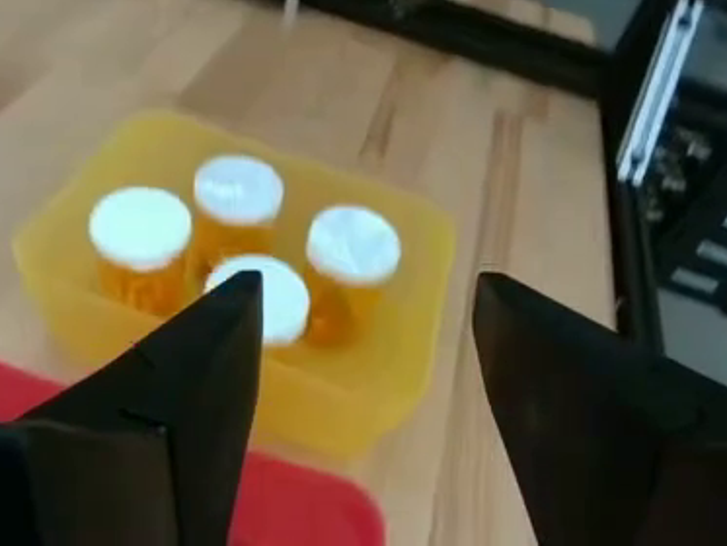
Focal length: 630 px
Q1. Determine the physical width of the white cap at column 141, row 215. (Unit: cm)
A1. 4.4 cm

